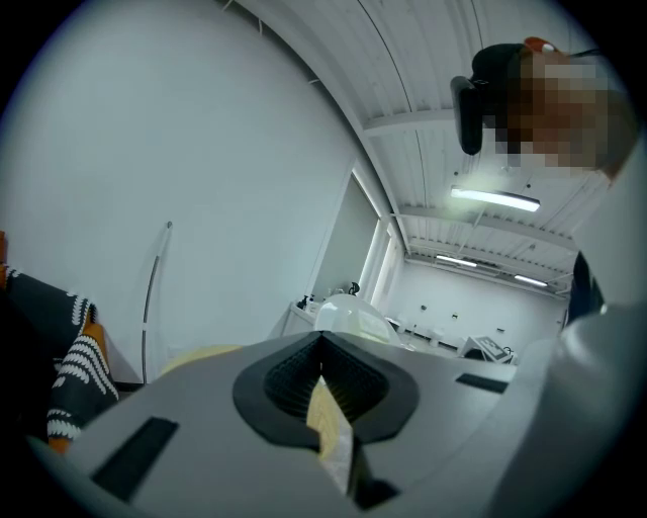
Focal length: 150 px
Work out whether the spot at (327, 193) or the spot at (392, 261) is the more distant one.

the spot at (392, 261)

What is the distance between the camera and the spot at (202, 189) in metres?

about 0.65 m

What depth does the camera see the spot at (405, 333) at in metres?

about 4.55 m

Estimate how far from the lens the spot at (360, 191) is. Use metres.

about 2.12 m

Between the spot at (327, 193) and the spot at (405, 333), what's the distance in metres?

about 5.28 m

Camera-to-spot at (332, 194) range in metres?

about 1.48 m

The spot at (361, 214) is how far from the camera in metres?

about 2.27 m

